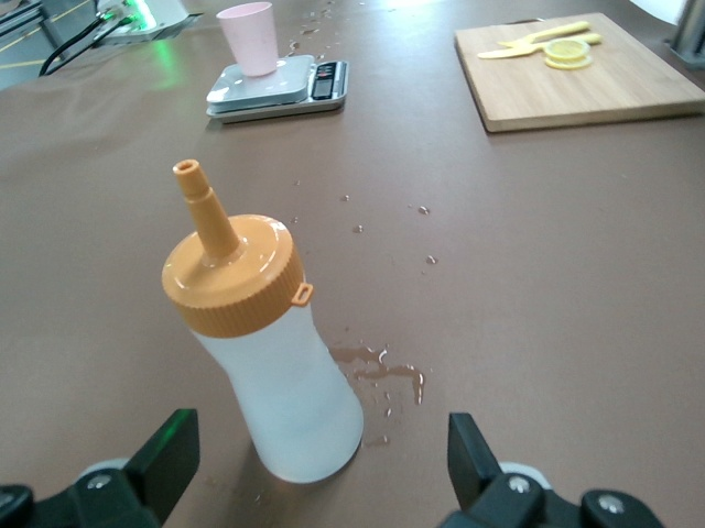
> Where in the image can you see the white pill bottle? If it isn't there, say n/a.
n/a
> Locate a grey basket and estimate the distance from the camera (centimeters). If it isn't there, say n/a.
n/a
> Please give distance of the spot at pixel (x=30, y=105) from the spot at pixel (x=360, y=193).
73.2 cm
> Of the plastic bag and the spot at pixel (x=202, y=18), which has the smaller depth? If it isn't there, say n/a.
n/a
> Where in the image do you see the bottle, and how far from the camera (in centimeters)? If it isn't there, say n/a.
(x=270, y=364), 18.0 cm
